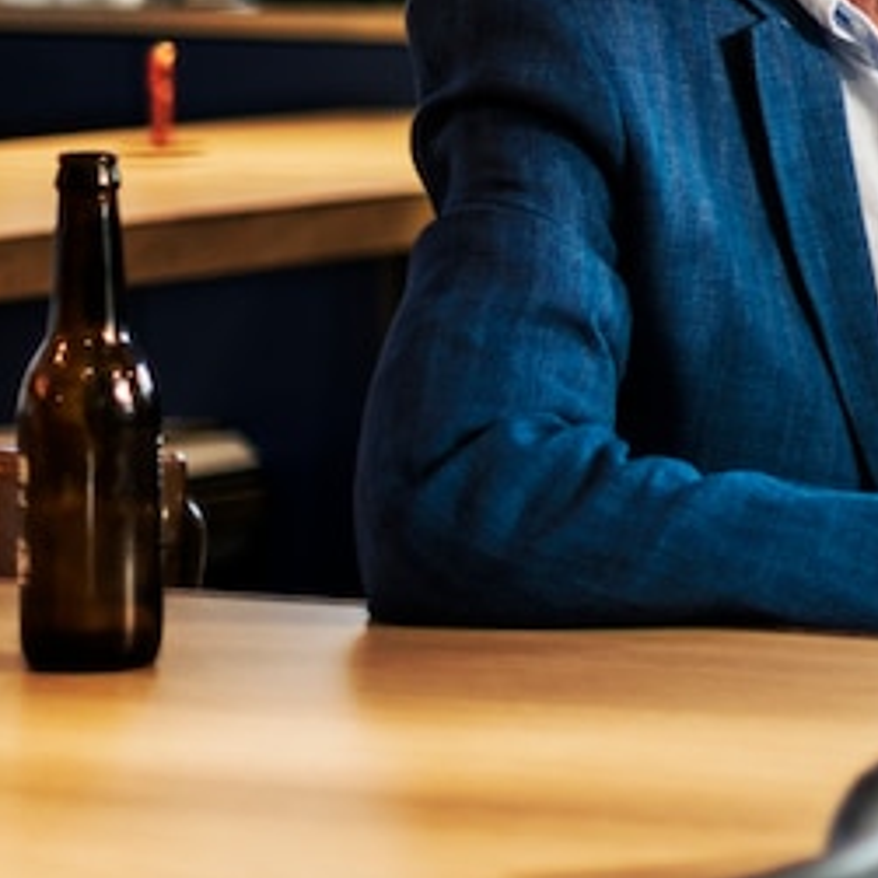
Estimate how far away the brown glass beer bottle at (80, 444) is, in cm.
204.7
